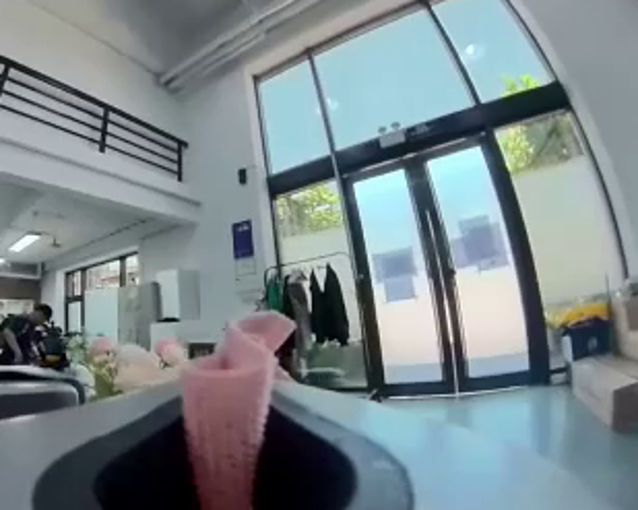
3D dist point 131,244 to point 54,170: 2.38 meters.
est. distance point 139,182 to point 432,112: 3.36 meters.
closest to lens, point 54,170 or point 432,112: Point 54,170.
distance from camera to point 139,182: 3.00 meters.
point 131,244 farther than point 360,65 by: 0.80 meters.
